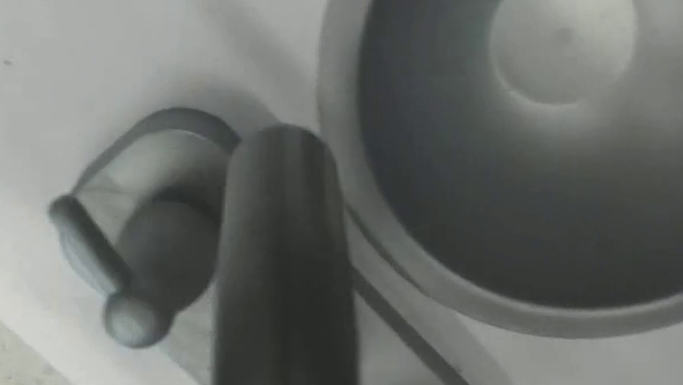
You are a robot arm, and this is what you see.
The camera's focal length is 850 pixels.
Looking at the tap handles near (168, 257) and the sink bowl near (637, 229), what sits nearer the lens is the tap handles.
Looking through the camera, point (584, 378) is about 282 mm away.
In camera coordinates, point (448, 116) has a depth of 256 mm.
